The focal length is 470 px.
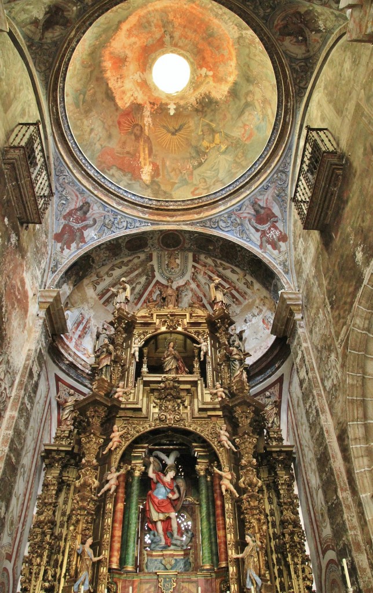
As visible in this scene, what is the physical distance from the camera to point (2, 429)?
9.38 m

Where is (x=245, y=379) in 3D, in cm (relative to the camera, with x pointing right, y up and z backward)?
(152, -215, -1221)

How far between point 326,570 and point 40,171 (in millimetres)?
11349

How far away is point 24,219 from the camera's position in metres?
10.6

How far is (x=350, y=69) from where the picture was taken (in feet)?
32.0

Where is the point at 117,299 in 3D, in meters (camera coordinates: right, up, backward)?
(-2.10, -0.08, -14.48)

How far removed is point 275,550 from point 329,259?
21.3 ft

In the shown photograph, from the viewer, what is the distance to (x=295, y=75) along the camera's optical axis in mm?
12625

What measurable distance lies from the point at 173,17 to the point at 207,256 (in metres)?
7.29

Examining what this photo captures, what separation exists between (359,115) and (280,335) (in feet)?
19.7

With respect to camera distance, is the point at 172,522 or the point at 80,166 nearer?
the point at 172,522

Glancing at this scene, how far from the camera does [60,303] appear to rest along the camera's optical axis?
12531 mm

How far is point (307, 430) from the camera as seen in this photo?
11.4 m

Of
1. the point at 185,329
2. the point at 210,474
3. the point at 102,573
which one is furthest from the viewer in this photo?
the point at 185,329

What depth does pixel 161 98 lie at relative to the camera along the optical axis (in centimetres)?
1555

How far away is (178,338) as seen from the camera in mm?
14422

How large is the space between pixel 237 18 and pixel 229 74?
1.83m

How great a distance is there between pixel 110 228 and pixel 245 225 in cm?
418

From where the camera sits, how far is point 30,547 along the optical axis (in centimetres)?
1003

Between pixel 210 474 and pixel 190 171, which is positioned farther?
pixel 190 171

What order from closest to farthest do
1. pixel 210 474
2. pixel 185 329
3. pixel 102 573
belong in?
1. pixel 102 573
2. pixel 210 474
3. pixel 185 329

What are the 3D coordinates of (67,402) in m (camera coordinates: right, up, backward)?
(-3.36, -3.00, -13.33)

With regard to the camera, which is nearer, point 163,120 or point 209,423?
point 209,423
